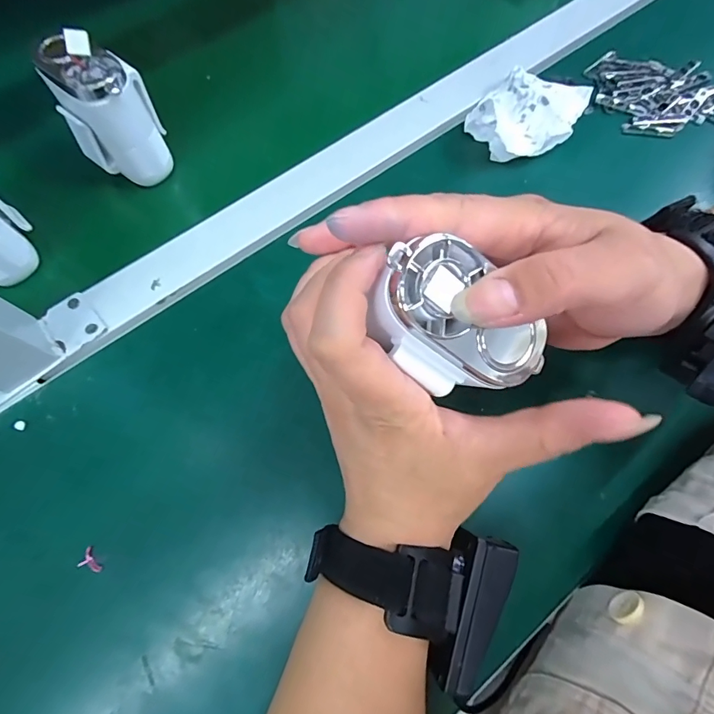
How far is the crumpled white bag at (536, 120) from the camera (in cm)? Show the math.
Endpoints: (495, 162), (577, 86)
Real span ~ 9.1 cm
Span in the image = sqrt((577 - 495)**2 + (162 - 86)**2) = 112 px
Focal length ~ 420 px
Depth = focal length * real span / span in the image = 420 * 9.1 / 112 = 34.1 cm
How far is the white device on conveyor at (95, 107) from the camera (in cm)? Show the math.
Endpoints: (62, 28), (159, 183)
Real span ~ 12.7 cm
Span in the image = sqrt((159 - 62)**2 + (183 - 28)**2) = 183 px
Depth = focal length * real span / span in the image = 420 * 12.7 / 183 = 29.1 cm
